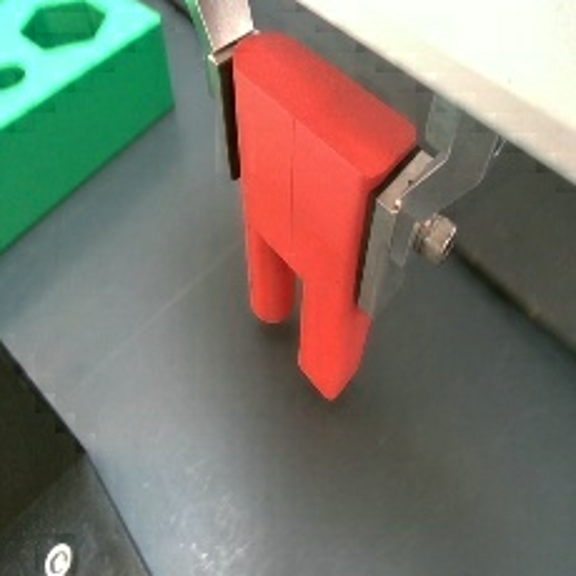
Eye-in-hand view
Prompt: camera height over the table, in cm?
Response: 18.0 cm

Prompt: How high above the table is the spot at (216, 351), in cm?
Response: 0.0 cm

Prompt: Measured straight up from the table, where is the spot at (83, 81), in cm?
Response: 4.5 cm

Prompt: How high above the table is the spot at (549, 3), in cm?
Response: 15.5 cm

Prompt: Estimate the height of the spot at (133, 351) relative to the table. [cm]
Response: 0.0 cm

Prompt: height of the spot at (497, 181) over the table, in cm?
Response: 3.4 cm

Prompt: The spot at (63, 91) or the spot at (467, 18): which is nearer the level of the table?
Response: the spot at (63, 91)

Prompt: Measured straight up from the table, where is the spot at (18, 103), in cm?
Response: 5.0 cm

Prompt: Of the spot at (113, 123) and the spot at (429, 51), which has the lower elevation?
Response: the spot at (113, 123)

